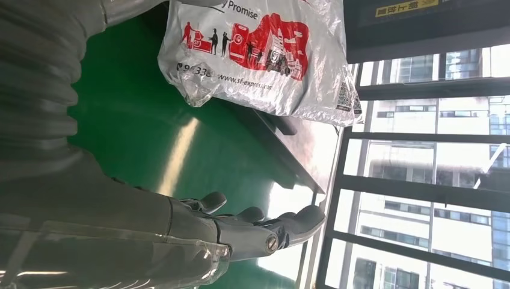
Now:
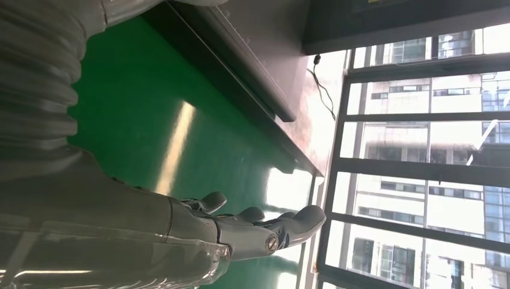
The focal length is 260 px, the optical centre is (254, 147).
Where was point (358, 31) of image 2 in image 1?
[363, 49]
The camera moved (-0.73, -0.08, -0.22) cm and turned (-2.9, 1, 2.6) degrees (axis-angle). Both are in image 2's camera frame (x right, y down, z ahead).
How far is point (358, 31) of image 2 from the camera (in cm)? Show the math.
In image 1: (363, 49)
Lens distortion: small
With the camera's turn undone = (363, 49) rotated by (2.9, -1, -2.6) degrees = (355, 30)
Disparity in x = 355 - 358 = -3 px, too small to triangulate
Estimated depth ~ 44.9 cm
